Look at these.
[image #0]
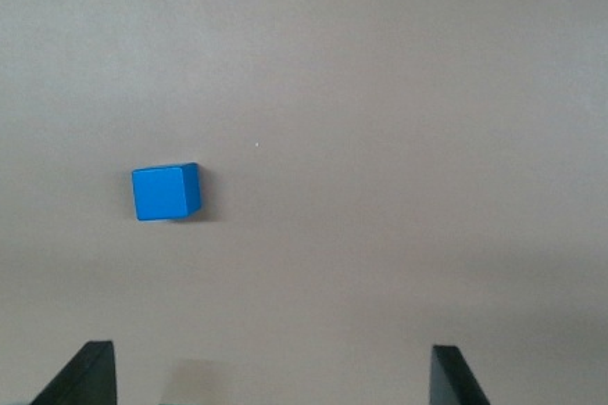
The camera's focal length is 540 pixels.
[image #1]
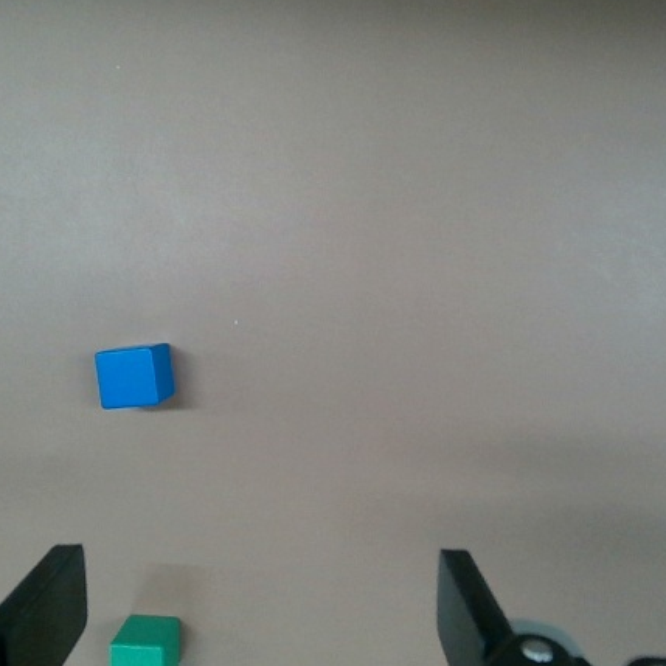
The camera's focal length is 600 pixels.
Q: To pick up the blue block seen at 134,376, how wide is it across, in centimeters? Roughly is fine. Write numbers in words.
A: Seven centimetres.
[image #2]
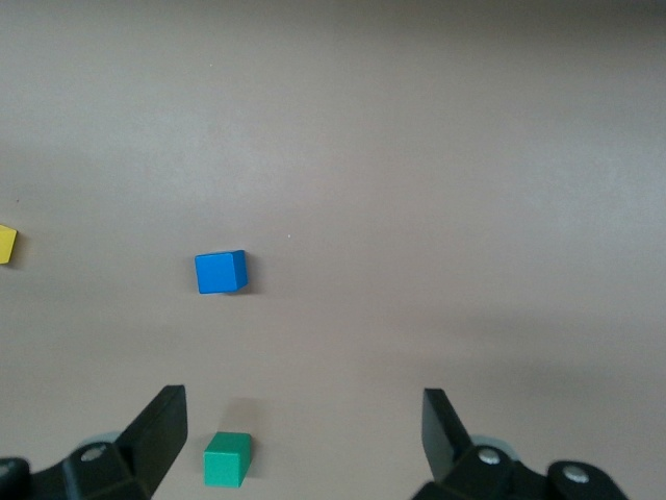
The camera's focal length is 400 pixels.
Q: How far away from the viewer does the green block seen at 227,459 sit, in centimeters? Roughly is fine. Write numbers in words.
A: Fifty-three centimetres.
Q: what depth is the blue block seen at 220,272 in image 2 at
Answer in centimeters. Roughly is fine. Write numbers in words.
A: Fifty centimetres.
